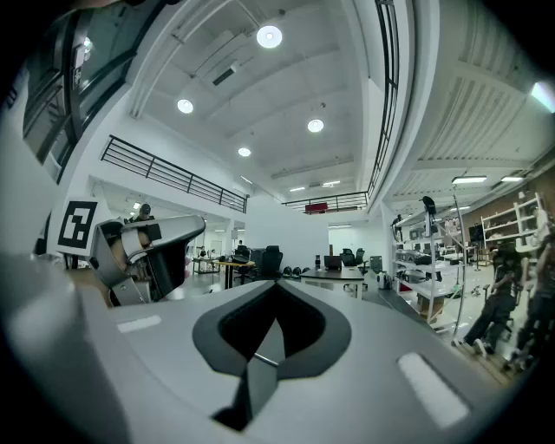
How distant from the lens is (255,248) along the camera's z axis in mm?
5666

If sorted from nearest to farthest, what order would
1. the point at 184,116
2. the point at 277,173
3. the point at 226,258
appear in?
the point at 226,258, the point at 184,116, the point at 277,173

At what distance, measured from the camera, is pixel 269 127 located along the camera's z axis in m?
5.071

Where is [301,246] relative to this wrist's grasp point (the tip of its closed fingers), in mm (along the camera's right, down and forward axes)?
(902, 1014, 4647)

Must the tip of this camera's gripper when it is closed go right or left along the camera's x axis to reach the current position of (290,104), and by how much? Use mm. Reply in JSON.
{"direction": "right", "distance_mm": 515}

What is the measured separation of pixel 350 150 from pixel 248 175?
5851 mm

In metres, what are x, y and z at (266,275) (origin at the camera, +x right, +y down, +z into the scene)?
(-0.238, 1.302, 2.832)

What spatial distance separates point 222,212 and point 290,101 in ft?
16.795

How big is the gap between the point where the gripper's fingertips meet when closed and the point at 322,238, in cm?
473.8

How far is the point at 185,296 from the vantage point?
6.812 ft

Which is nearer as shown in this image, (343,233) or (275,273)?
(275,273)

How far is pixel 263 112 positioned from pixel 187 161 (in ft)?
12.052

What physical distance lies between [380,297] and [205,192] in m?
6.528

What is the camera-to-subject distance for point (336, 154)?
20.707 feet

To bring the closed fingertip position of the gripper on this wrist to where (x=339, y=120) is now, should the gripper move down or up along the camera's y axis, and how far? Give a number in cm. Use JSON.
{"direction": "up", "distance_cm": 400.6}

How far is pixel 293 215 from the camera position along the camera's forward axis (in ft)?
16.986

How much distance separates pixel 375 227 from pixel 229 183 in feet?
25.288

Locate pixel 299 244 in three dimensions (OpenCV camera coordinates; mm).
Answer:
(837, 1011, 4804)

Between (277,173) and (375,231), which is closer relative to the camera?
(375,231)

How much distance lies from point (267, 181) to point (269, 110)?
16.182 feet

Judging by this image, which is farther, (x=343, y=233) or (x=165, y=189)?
(x=343, y=233)

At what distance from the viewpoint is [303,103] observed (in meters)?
3.867

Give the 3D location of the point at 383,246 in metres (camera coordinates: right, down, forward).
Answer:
(5.069, 1.373, 5.186)

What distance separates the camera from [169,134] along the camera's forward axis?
395.7cm

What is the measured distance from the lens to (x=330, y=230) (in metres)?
6.533

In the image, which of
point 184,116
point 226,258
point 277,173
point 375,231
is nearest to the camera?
point 226,258

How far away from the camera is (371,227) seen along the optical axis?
221.56 inches
